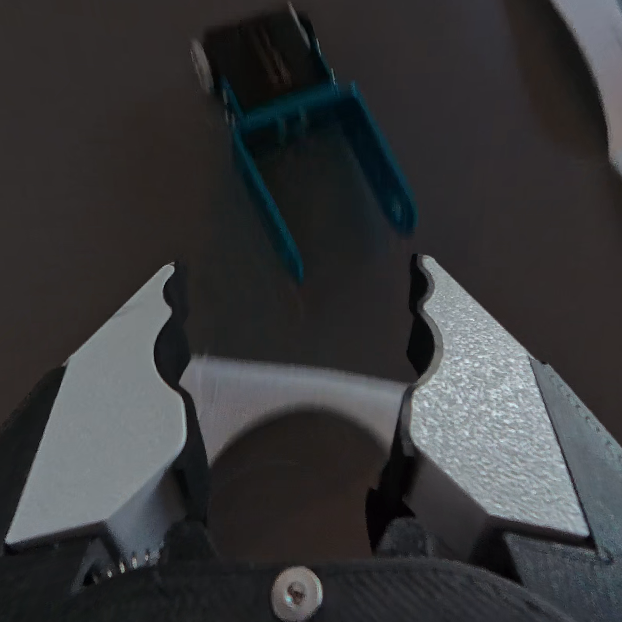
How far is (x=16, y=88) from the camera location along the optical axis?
0.560 feet

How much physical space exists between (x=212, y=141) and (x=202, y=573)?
172mm

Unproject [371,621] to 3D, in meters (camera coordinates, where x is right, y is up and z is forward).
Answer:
(0.007, -0.034, 0.049)

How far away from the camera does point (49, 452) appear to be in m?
0.071

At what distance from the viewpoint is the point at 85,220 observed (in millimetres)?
172

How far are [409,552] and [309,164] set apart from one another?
167mm

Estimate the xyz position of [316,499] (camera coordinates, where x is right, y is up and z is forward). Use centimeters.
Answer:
(0.2, -7.7, 18.0)

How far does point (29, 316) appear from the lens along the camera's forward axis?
0.165m

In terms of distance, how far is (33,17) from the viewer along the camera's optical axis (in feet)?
0.572

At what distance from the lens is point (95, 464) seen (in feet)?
0.228

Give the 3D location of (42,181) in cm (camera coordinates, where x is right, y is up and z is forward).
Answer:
(-10.9, 5.3, 17.0)

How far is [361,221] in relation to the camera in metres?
0.195

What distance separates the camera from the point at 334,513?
18.0cm

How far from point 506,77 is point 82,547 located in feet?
0.838

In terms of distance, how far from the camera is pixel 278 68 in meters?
0.173
